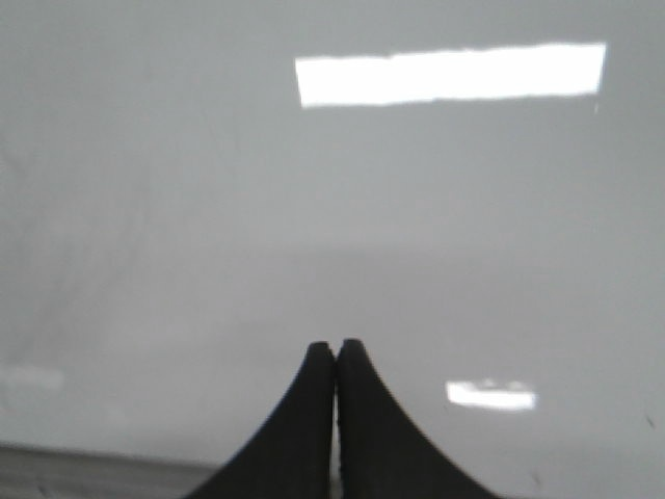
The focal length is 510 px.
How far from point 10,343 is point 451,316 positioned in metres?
0.171

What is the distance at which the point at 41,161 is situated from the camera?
0.705 feet

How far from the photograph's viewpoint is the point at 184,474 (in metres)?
0.180

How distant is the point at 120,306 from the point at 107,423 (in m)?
0.043

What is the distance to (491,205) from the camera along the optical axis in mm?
190

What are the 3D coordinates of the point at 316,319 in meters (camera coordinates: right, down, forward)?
(-0.008, 0.030, 0.190)

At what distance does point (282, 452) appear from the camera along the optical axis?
72mm

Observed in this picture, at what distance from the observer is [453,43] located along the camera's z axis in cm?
20.3

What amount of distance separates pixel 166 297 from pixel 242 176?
0.056 m

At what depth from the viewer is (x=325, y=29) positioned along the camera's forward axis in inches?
8.26

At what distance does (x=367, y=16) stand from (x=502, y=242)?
10.6 centimetres

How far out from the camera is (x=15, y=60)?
0.736 ft

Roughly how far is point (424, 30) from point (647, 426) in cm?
16.4

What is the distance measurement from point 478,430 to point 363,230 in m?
0.081

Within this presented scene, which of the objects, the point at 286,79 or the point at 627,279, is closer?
the point at 627,279

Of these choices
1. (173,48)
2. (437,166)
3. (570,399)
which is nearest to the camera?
(570,399)

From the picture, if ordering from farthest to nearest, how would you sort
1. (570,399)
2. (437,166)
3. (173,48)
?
1. (173,48)
2. (437,166)
3. (570,399)

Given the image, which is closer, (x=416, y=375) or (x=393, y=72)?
(x=416, y=375)

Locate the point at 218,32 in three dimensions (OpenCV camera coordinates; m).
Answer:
(-0.049, -0.086, 0.215)

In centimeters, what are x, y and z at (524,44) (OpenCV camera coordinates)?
(7.3, -7.6, 20.0)

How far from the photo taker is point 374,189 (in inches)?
7.72

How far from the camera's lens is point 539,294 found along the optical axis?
182 mm

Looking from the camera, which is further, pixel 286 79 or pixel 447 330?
pixel 286 79
